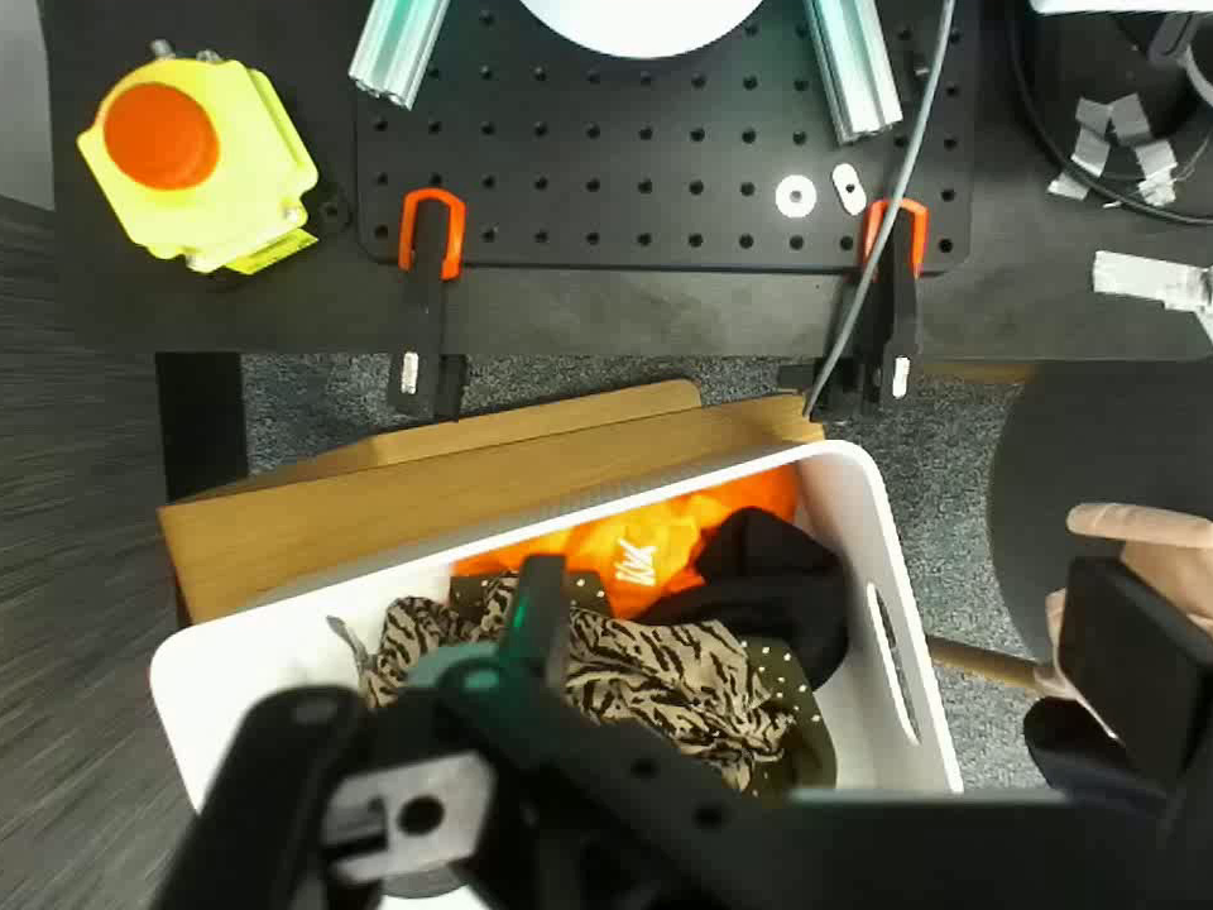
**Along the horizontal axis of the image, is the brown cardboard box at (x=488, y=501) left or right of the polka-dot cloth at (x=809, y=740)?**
left

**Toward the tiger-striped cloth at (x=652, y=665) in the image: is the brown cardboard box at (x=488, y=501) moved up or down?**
down

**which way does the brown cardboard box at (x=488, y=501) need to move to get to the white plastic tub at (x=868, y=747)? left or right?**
right

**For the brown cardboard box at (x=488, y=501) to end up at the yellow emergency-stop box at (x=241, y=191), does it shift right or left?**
left

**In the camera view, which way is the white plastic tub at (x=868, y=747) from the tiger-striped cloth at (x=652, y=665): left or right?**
right

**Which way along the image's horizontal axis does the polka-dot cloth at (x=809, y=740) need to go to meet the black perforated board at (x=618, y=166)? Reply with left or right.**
left

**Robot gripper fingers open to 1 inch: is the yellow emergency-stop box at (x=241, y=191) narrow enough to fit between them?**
no

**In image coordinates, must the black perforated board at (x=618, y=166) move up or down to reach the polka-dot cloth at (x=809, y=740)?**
down

